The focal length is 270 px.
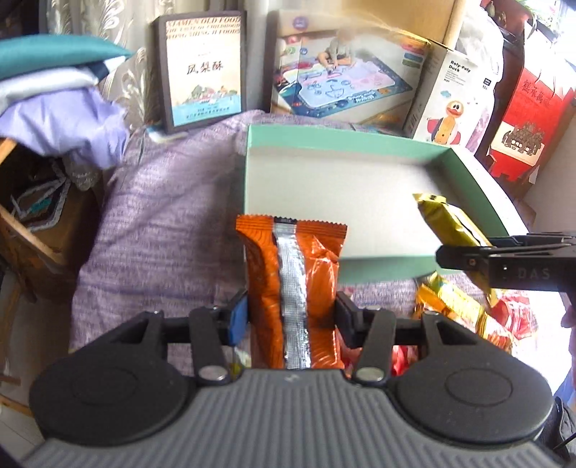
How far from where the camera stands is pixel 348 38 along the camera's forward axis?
396mm

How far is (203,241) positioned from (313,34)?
15.95 inches

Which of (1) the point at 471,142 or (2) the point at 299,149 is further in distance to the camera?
(1) the point at 471,142

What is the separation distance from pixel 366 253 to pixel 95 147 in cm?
35.7

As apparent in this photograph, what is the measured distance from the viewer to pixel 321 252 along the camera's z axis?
0.491 ft

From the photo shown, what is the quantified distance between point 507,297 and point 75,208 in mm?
928

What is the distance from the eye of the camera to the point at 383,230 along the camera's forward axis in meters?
0.353

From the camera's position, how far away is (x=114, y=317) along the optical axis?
233mm

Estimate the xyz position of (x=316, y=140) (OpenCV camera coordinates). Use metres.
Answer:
(0.042, -0.146, 0.414)

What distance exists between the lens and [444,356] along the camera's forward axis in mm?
60

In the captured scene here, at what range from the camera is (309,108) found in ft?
1.706

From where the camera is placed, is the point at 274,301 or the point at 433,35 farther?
the point at 433,35

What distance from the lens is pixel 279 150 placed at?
42.1 cm

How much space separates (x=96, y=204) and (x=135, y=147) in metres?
0.343

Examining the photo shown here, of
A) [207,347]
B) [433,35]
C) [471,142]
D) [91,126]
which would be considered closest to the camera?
[207,347]

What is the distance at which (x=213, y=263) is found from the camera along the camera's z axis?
0.294 meters

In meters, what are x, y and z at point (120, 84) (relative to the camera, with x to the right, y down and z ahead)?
(-0.300, -0.260, 0.351)

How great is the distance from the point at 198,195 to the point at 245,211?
0.095 metres

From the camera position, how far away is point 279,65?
436mm

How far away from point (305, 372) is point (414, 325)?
51 millimetres

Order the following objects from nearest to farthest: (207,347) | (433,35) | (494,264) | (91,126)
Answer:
(207,347)
(494,264)
(91,126)
(433,35)

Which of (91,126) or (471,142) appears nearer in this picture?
(91,126)

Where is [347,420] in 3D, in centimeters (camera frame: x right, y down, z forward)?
(1.2, 3.9, 4.5)
